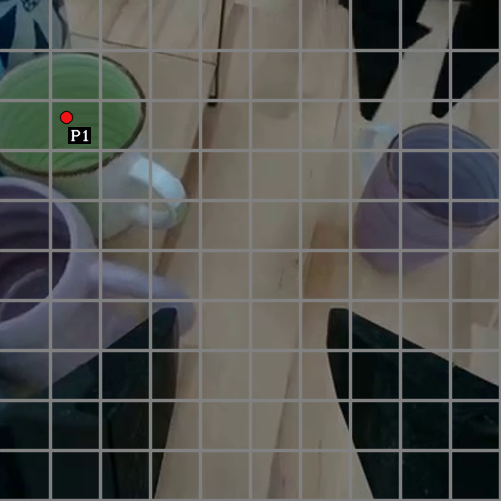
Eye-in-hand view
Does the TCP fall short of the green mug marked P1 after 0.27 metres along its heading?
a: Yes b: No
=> b
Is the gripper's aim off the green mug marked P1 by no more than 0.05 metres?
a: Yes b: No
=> b
